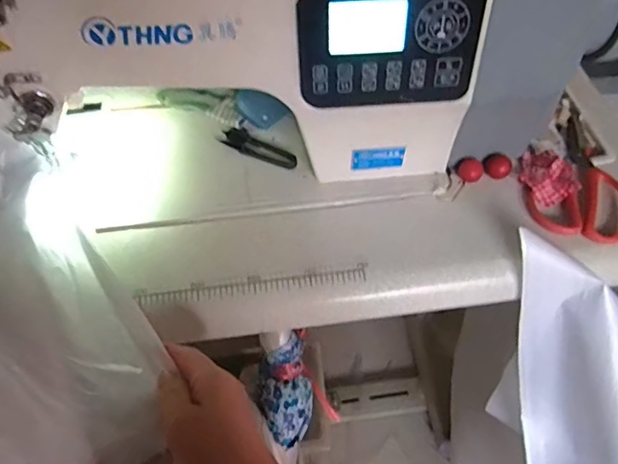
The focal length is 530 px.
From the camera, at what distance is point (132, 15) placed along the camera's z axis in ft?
1.30

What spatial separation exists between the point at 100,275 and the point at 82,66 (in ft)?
0.60

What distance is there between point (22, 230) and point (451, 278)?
39.9 centimetres

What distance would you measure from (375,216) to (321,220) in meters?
0.05

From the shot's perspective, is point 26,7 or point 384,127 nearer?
point 26,7

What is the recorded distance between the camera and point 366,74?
0.43m

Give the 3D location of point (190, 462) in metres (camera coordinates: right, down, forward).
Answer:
(-0.078, 0.152, 0.354)

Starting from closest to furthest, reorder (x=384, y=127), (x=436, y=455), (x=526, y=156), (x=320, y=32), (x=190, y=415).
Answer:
(x=190, y=415) → (x=320, y=32) → (x=384, y=127) → (x=526, y=156) → (x=436, y=455)

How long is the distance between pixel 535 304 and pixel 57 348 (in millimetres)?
432

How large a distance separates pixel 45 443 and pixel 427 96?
0.41 metres

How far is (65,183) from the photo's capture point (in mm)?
551

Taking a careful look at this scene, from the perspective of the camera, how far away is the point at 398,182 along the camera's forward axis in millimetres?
553

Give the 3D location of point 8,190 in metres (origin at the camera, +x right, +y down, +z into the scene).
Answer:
(-0.294, -0.041, 0.527)

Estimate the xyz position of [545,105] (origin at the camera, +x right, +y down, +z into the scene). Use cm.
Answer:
(22.9, -12.2, 49.7)

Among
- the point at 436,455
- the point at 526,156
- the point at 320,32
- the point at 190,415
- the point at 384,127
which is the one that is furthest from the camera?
the point at 436,455

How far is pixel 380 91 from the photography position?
1.475 feet

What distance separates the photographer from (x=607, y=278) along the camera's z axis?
1.664 feet

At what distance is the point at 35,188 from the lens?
53.6 centimetres

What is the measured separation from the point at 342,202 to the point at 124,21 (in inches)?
10.12

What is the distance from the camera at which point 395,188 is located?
0.55 m

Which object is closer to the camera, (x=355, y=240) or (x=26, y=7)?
(x=26, y=7)

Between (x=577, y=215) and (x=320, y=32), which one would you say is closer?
(x=320, y=32)

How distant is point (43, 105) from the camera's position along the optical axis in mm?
452
